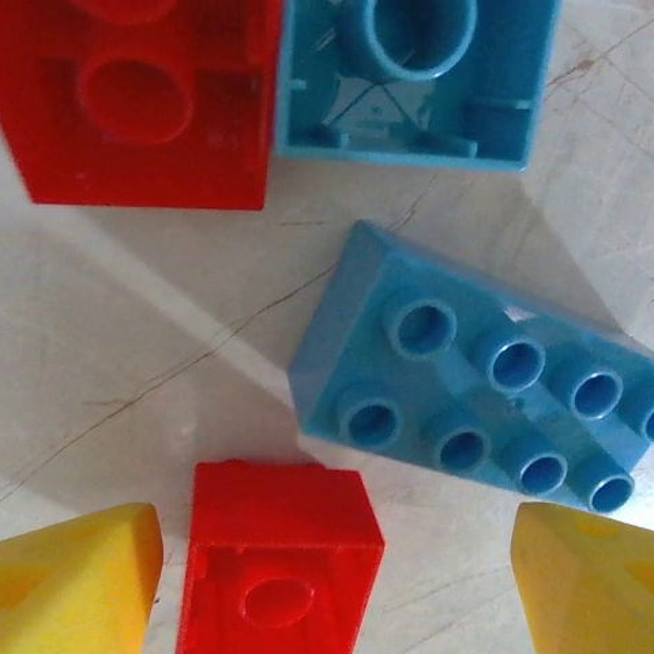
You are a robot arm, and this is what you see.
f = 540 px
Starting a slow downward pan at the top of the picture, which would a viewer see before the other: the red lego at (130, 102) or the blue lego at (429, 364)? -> the red lego
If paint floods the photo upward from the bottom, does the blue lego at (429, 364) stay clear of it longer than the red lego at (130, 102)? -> no
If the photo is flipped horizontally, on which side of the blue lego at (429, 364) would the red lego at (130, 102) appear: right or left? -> right
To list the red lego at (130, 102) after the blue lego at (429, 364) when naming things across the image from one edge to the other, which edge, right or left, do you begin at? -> right
